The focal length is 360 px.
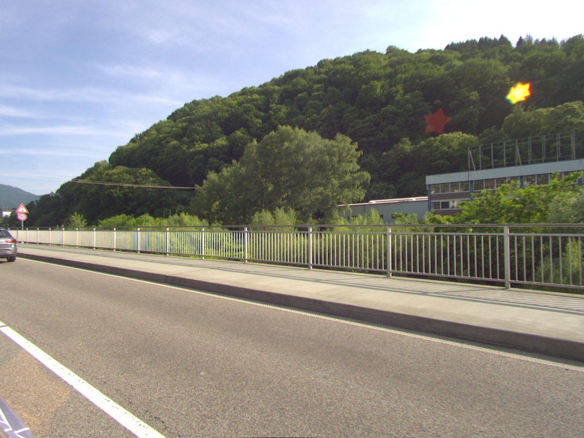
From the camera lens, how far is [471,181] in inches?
2069

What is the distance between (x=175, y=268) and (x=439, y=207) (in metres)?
53.4

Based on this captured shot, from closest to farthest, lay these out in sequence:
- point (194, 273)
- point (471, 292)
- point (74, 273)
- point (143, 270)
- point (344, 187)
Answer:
1. point (194, 273)
2. point (143, 270)
3. point (74, 273)
4. point (471, 292)
5. point (344, 187)

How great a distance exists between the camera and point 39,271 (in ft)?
40.3

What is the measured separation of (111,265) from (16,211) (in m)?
22.1

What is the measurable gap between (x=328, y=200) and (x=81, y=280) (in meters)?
70.2

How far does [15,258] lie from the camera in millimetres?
13375

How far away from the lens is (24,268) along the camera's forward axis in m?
13.0

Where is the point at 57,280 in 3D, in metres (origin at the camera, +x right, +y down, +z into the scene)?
(-6.41, 1.65, 9.79)

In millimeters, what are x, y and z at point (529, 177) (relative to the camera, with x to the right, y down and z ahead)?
(30930, -5304, 48334)

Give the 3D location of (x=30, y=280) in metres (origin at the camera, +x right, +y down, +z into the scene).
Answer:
(-7.22, 1.66, 9.86)

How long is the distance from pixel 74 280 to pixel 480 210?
2839 cm

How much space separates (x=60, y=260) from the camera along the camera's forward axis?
46.7 feet

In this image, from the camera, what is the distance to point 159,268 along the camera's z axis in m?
11.0

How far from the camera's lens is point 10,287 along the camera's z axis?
8827 millimetres

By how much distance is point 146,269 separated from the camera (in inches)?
417

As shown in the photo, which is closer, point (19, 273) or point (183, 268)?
point (183, 268)

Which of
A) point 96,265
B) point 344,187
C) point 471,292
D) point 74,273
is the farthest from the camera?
point 344,187

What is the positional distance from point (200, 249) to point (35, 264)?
732cm

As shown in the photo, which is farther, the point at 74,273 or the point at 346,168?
the point at 346,168

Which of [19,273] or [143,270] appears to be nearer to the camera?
[143,270]

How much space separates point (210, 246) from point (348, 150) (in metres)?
70.1

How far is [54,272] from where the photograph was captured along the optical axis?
38.3 feet
